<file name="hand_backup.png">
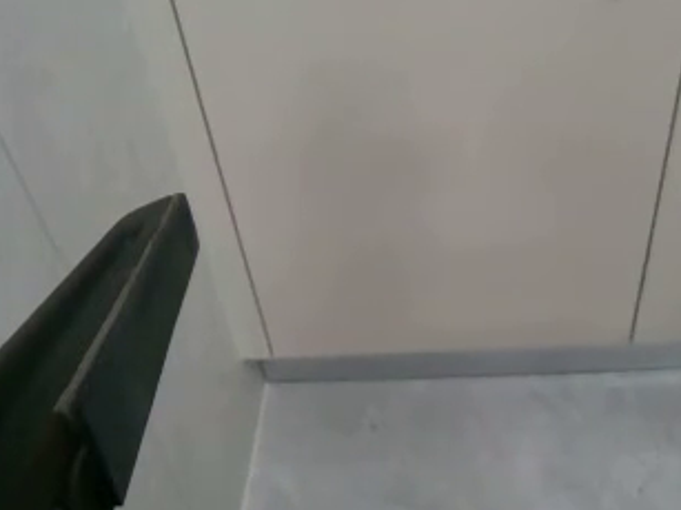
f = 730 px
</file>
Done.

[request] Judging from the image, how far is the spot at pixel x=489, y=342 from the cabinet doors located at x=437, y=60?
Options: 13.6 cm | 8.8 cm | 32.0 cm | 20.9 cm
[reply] 32.0 cm
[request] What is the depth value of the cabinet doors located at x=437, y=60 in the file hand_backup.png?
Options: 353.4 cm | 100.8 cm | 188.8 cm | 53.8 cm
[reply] 53.8 cm
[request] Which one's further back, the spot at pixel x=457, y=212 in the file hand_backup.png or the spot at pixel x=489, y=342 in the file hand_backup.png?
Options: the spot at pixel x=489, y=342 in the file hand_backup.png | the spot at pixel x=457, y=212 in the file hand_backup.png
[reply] the spot at pixel x=489, y=342 in the file hand_backup.png
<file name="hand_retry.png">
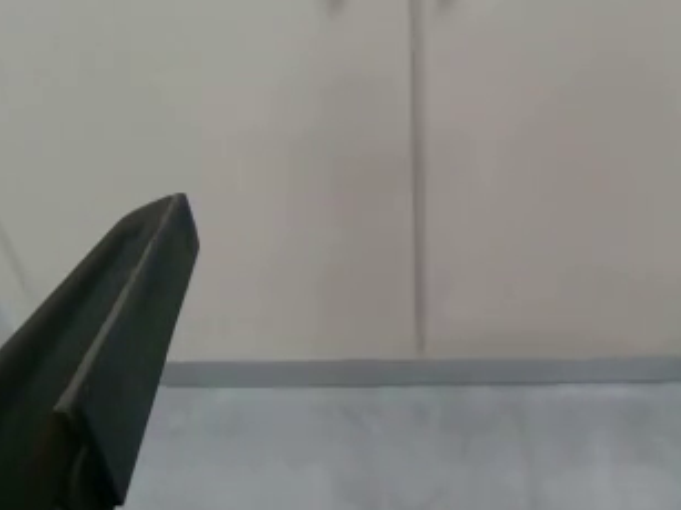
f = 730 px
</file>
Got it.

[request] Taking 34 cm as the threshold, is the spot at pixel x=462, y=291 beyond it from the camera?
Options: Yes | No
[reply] Yes
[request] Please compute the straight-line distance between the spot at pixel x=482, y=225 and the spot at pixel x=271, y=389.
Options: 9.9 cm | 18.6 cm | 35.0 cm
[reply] 35.0 cm
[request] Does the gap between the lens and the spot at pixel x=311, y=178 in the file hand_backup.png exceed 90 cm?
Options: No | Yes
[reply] No
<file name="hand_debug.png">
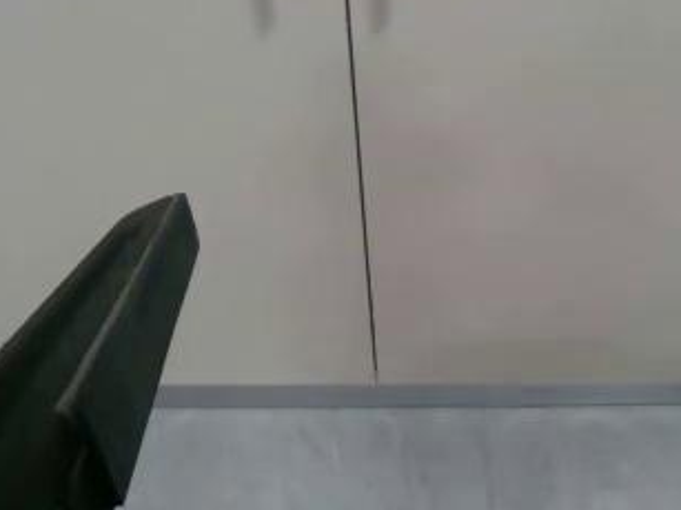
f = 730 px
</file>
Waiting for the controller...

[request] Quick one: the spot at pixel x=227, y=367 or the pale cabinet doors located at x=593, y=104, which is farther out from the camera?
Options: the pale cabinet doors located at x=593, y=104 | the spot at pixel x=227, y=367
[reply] the spot at pixel x=227, y=367
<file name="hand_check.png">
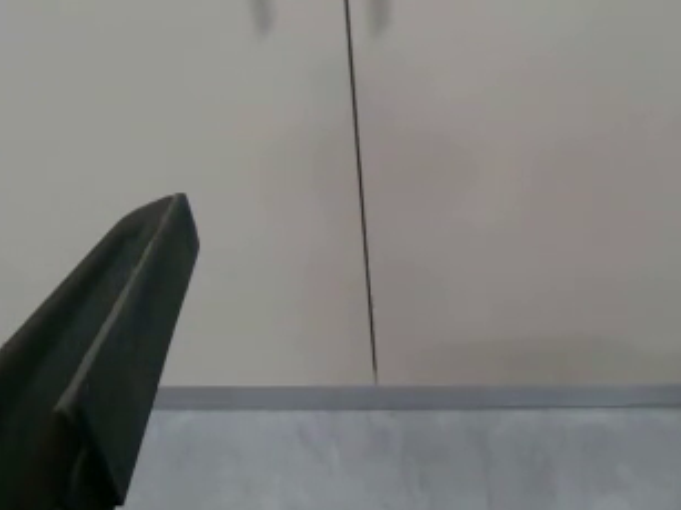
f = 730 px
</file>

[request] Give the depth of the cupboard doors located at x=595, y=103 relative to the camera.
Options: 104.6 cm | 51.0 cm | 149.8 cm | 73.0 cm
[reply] 51.0 cm
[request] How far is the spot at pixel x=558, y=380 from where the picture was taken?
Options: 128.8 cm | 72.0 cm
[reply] 72.0 cm
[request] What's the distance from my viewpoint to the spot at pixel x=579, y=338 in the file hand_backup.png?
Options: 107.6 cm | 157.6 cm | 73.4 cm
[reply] 73.4 cm
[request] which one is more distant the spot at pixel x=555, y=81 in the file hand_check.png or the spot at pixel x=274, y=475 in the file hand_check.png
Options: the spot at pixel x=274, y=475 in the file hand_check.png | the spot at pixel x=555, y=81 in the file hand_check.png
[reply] the spot at pixel x=274, y=475 in the file hand_check.png
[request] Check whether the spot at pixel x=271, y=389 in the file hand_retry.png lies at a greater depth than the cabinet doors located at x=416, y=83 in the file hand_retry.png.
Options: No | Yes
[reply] Yes
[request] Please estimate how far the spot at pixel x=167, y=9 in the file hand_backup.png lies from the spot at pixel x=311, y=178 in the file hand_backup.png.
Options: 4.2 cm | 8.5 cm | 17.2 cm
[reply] 17.2 cm
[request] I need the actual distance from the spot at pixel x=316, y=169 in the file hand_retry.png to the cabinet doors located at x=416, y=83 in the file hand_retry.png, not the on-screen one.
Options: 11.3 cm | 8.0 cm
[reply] 11.3 cm
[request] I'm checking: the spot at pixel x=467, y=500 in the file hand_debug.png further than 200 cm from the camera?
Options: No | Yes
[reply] No
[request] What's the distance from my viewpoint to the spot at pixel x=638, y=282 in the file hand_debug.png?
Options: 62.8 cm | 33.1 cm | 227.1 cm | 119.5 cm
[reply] 62.8 cm
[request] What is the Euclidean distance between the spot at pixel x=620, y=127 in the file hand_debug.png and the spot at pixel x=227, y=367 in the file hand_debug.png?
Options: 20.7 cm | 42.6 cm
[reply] 42.6 cm
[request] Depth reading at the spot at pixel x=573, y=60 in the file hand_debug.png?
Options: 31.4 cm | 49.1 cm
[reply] 49.1 cm
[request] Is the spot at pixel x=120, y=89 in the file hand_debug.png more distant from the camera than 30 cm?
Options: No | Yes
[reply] Yes
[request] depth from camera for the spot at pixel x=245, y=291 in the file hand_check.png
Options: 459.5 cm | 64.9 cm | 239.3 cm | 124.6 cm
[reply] 64.9 cm
